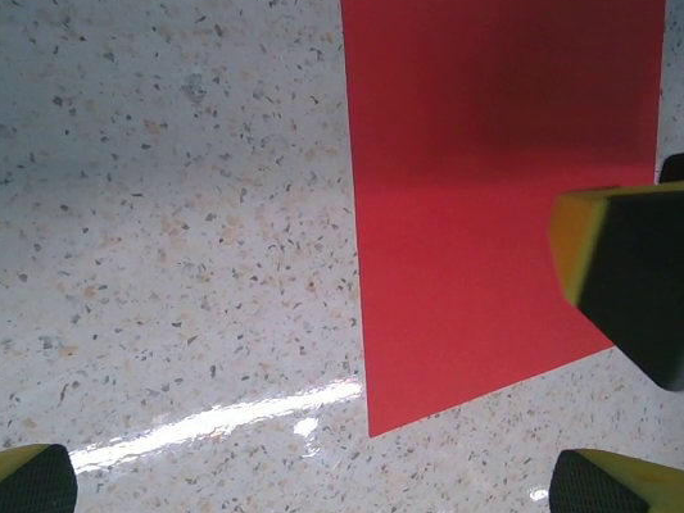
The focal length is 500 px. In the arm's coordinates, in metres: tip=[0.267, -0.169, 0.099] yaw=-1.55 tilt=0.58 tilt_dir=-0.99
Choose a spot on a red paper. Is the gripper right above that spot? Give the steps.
Red paper: pixel (502, 95)
Going straight down, the gripper lands at: (184, 348)
Offset right in the image ≈ 0.142 m
Offset up in the image ≈ 0.094 m
Image right, in the arm's axes = (cos(yaw), sin(yaw)) = (cos(-1.55), sin(-1.55)) = (0.021, -1.000)
Image up, in the arm's axes = (-sin(yaw), cos(yaw)) = (1.000, 0.021)
Move = offset right · image right + offset up · image up = 0.142 · (0.021, -1.000) + 0.094 · (1.000, 0.021) = (0.097, -0.140) m
Target = tip + move = (0.267, -0.169) + (0.097, -0.140) = (0.364, -0.309) m
Distance to move = √(0.097² + (-0.140)²) = 0.170 m
Lined up (within 0.02 m)? 0.170 ≥ 0.02, so no
